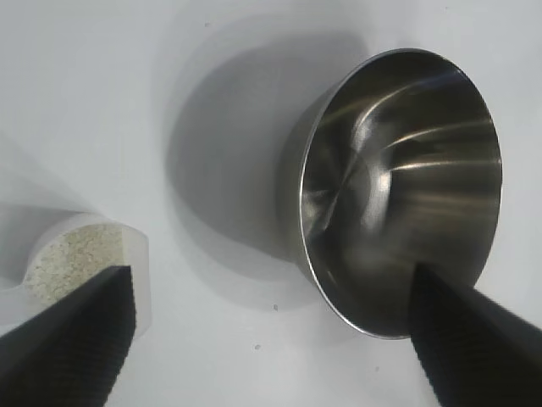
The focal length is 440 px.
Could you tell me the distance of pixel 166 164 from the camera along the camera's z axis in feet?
1.095

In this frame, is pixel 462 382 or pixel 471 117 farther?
pixel 471 117

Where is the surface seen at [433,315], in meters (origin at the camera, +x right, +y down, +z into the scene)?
(0.038, 0.030, 0.108)

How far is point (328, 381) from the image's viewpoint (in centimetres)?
43.2

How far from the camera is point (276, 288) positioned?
392mm

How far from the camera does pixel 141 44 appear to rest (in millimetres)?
319

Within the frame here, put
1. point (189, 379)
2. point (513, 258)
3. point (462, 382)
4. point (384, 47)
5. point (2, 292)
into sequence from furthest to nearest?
point (513, 258), point (384, 47), point (189, 379), point (2, 292), point (462, 382)

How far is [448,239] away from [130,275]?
0.320 meters

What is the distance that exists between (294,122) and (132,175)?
0.149 meters

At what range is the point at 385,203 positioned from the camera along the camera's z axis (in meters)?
0.405

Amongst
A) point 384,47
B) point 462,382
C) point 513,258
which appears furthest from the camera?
point 513,258

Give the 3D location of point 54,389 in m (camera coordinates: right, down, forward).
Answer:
(-0.041, 0.037, 0.082)

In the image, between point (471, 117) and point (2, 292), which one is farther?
point (471, 117)

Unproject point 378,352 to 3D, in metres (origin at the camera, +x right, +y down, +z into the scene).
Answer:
(0.107, 0.169, 0.464)

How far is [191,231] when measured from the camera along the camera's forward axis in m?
0.348

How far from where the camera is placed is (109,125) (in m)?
0.311

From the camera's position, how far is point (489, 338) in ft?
0.276

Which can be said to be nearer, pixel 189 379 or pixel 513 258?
pixel 189 379

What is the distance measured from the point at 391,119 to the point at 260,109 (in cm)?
11.3

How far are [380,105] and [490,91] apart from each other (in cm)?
24.2

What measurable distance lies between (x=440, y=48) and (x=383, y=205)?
0.208 meters

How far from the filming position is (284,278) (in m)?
0.397

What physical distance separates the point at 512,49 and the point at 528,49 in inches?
1.48
